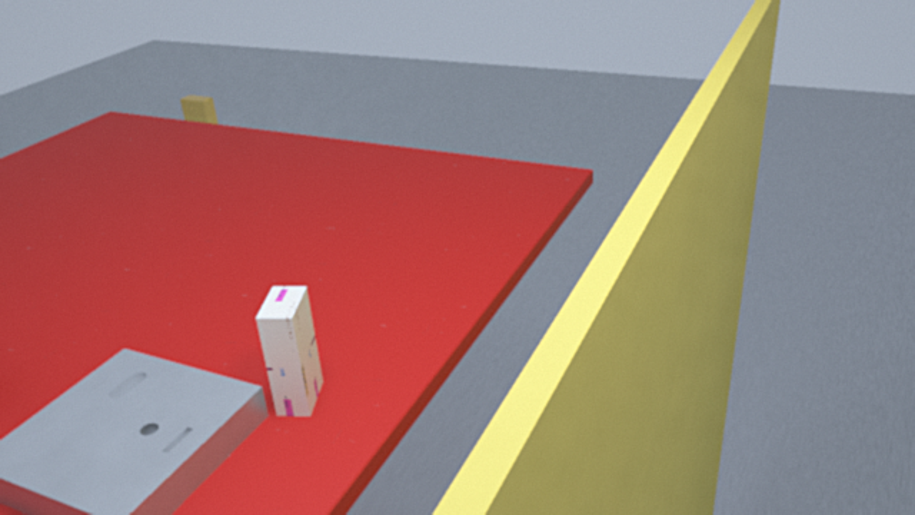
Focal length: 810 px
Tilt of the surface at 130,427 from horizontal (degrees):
0 degrees
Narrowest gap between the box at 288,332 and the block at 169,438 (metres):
0.010 metres
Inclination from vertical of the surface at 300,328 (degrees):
1 degree
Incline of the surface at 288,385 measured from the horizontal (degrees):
90 degrees
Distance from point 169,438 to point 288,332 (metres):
0.160 metres
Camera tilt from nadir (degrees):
61 degrees
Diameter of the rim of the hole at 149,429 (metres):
0.019 metres
